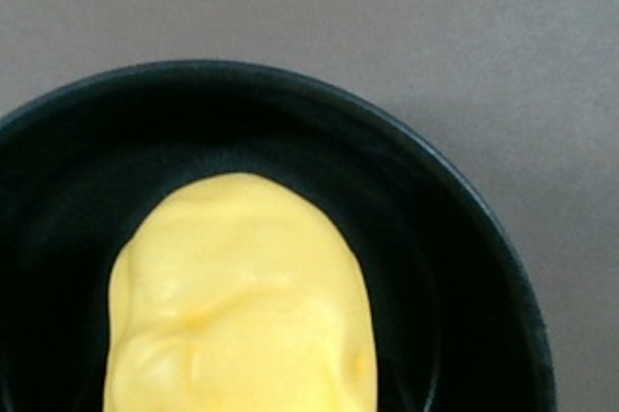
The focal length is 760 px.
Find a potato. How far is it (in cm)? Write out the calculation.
Pixel: (242, 346)
Endpoints: (107, 380), (376, 380)
Span in pixels = 376 - 107 = 269 px
True span ≈ 4.8 cm
Depth = focal length * true span / span in pixels = 760 * 4.8 / 269 = 13.6 cm
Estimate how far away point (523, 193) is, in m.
0.27
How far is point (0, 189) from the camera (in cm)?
21.4
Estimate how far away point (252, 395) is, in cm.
13.0
